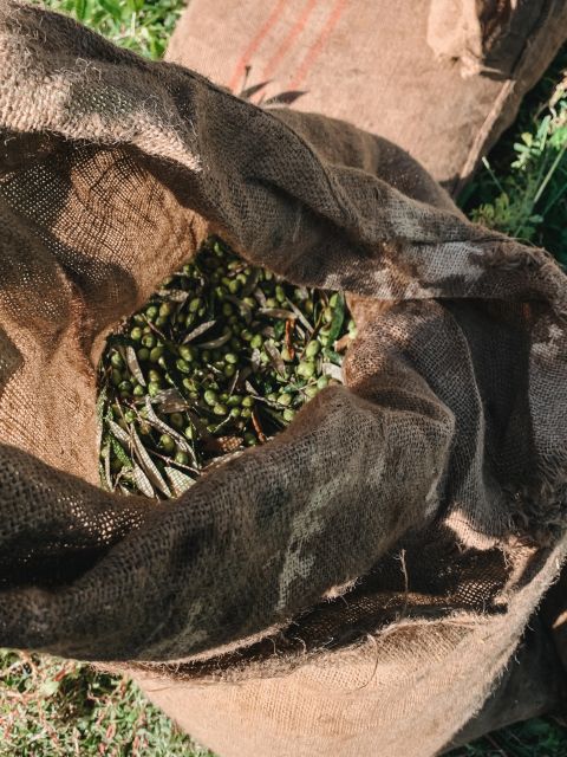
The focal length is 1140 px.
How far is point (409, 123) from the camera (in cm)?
152.3
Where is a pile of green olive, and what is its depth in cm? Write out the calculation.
Position in the image: (212, 370)
Edge pixels: (100, 460), (318, 290)
Span in the image = √((318 − 100)² + (460 − 290)²) = 276 px
Physical span ≈ 33.0 cm
Depth = focal length × physical span / span in the image = 1140 × 33.0 / 276 = 136.3 cm
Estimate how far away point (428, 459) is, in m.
1.11
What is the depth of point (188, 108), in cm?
104.6
